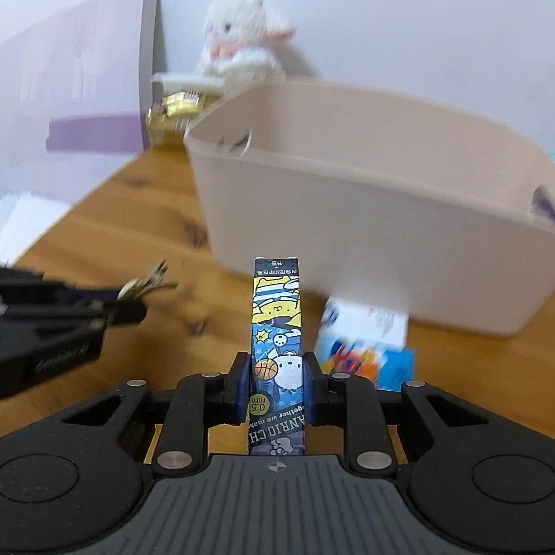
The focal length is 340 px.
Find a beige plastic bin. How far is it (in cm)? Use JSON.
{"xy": [392, 219], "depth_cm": 17.1}
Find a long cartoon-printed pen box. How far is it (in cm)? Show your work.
Position in the image: (277, 328)
Edges: (251, 357), (302, 357)
Span in the image = 302 − 251 = 51 px
Actual span ≈ 2.0 cm
Depth = focal length × actual span / span in the image = 340 × 2.0 / 51 = 13.3 cm
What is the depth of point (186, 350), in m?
0.230
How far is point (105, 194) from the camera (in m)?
0.379
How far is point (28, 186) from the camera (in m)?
0.831
